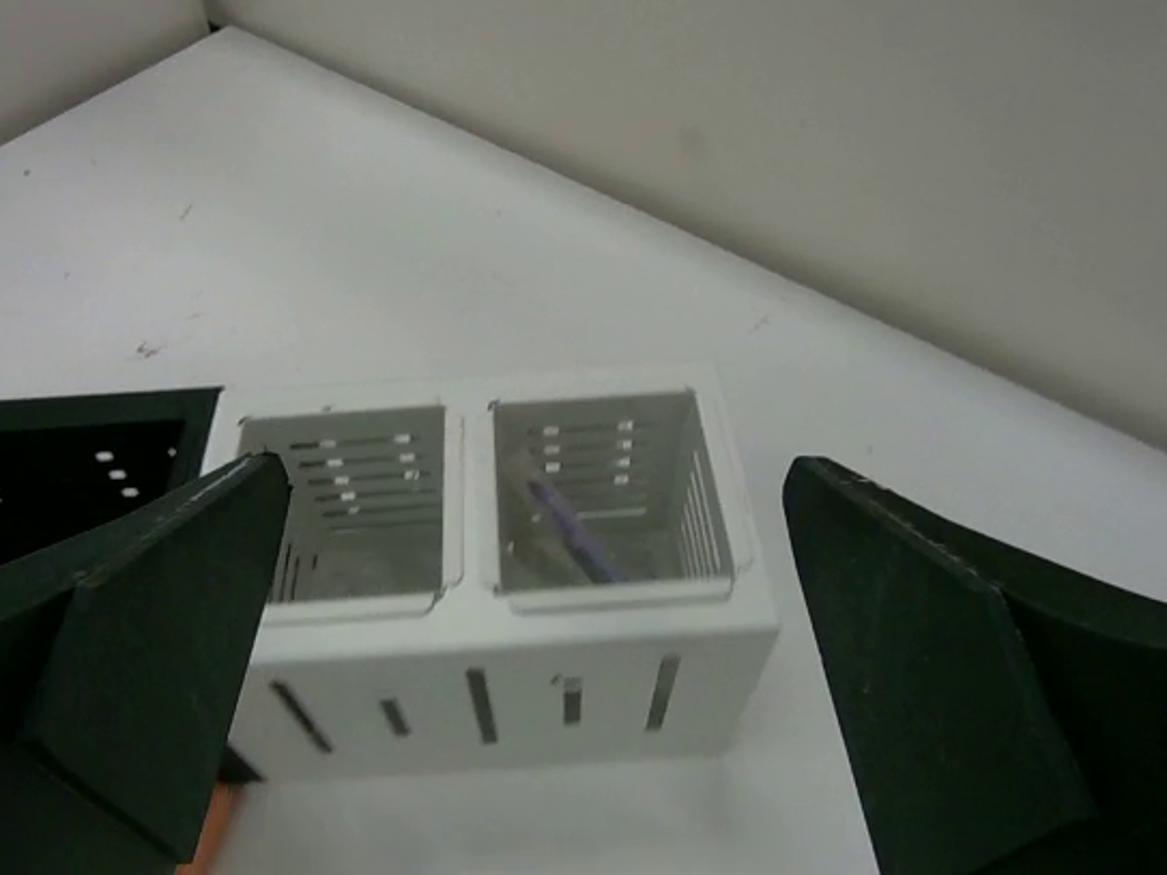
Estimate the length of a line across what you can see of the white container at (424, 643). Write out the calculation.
Physical span ≈ 15.4 cm
Opposite edges: (482, 380), (503, 764)
Span in the image = √((503 − 482)² + (764 − 380)²) = 385 px
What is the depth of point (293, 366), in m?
0.498
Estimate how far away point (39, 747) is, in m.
0.078
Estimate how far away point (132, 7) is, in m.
0.720
